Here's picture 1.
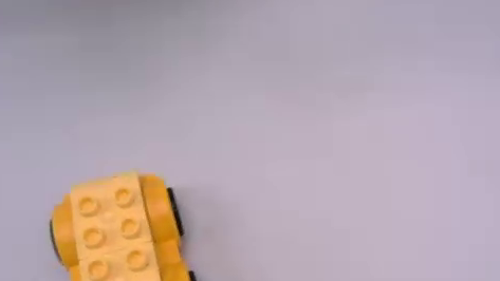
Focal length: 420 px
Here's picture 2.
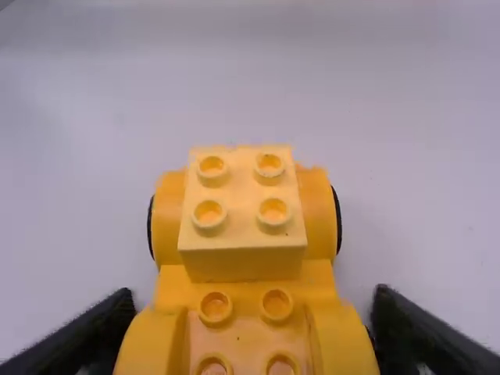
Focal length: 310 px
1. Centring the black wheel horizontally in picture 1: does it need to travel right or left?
right
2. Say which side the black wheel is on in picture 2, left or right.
right
